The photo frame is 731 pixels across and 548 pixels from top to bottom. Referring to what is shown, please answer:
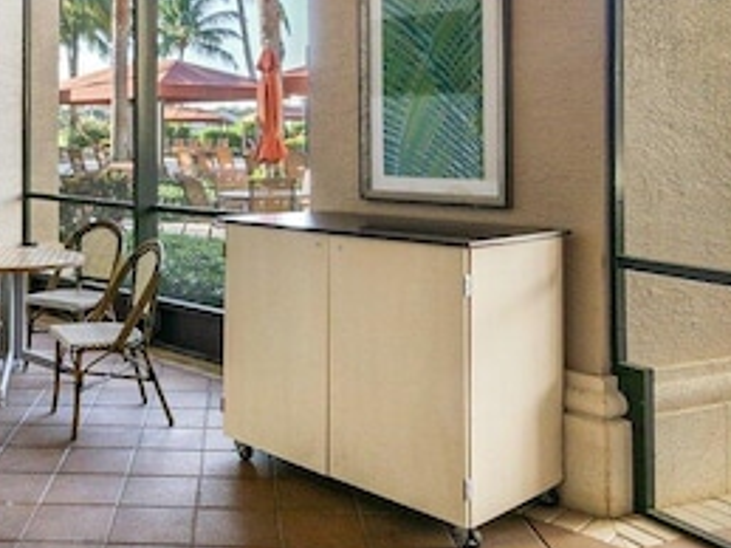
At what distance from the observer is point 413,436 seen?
3.10m

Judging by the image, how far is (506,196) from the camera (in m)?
3.44

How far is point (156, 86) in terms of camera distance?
17.2 ft

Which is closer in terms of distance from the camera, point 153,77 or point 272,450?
point 272,450

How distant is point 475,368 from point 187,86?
9.74 ft

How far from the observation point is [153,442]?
12.5 feet

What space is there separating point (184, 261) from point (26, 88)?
195 cm

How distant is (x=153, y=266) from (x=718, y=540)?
7.51 feet

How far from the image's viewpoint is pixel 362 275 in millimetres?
3152

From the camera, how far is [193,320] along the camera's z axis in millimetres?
5175

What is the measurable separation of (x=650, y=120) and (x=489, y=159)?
0.54 metres

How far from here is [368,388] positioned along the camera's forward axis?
3.19 m

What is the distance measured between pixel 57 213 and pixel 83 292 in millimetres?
1480

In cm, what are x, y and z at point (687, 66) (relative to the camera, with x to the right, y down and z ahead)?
(109, -74, 336)

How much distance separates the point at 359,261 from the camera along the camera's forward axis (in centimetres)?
316

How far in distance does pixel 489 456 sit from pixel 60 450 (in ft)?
5.64

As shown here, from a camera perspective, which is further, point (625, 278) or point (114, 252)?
point (114, 252)

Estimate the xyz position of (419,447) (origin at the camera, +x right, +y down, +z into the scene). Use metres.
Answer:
(0.15, 0.54, 3.09)

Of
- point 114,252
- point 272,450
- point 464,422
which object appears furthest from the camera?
point 114,252

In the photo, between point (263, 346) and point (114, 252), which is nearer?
point (263, 346)

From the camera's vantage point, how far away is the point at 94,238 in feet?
15.5

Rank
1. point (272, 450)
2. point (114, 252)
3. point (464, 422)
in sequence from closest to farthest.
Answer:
1. point (464, 422)
2. point (272, 450)
3. point (114, 252)

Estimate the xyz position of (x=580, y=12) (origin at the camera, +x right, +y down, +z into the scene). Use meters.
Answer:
(0.72, -0.90, 3.20)
